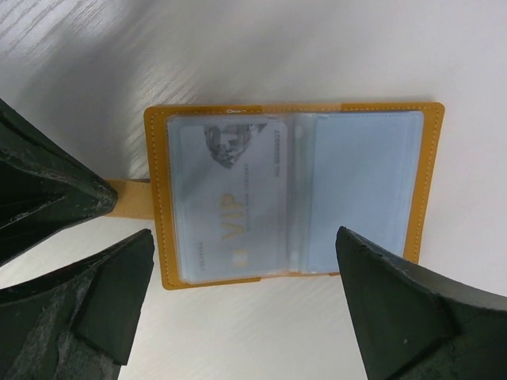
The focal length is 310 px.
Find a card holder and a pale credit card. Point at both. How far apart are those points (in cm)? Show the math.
Card holder: at (331, 166), depth ≈ 17.3 cm
Pale credit card: at (230, 160), depth ≈ 16.2 cm
Offset in the image plane ≈ 5.6 cm
Depth offset = 17.3 - 16.2 = 1.1 cm
Total distance = sqrt(offset in the image plane^2 + depth offset^2) = sqrt(5.6^2 + 1.1^2) = 5.7 cm
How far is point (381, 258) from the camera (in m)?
0.105
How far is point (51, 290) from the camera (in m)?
0.077
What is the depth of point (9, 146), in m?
0.081
